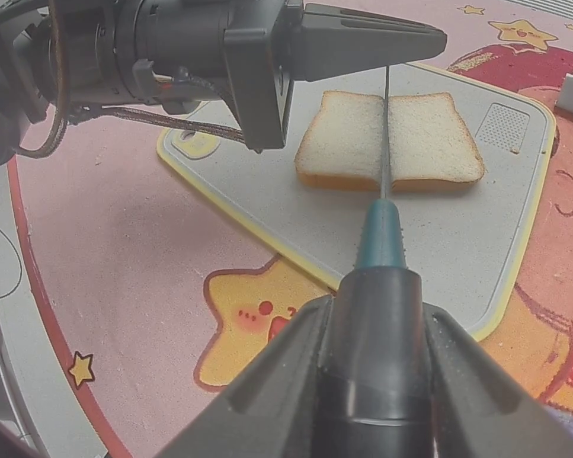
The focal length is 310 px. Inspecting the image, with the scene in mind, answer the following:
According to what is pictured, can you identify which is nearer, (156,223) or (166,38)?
(166,38)

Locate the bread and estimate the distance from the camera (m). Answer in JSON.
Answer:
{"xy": [432, 141], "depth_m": 0.159}

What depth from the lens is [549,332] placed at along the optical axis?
108 millimetres

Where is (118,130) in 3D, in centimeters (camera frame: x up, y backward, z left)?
(7.9, -26.5, 15.5)

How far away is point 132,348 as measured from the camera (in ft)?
0.522

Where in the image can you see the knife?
(380, 242)

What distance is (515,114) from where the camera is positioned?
0.169m

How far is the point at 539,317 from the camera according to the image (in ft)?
0.370

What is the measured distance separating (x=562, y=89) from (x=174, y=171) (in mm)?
295

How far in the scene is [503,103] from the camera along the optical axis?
17.6 cm

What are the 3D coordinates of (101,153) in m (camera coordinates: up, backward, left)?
(0.055, -0.252, 0.161)

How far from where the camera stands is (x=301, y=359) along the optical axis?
0.236ft

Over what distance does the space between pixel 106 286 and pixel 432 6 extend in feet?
1.421

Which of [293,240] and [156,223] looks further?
[156,223]

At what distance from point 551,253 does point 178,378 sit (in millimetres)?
192

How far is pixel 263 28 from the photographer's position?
3.35 inches

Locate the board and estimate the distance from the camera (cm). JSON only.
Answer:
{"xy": [319, 223], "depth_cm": 16.6}

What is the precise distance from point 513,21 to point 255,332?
0.410 m

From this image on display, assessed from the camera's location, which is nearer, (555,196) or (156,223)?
(555,196)

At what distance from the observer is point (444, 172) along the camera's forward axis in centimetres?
14.7
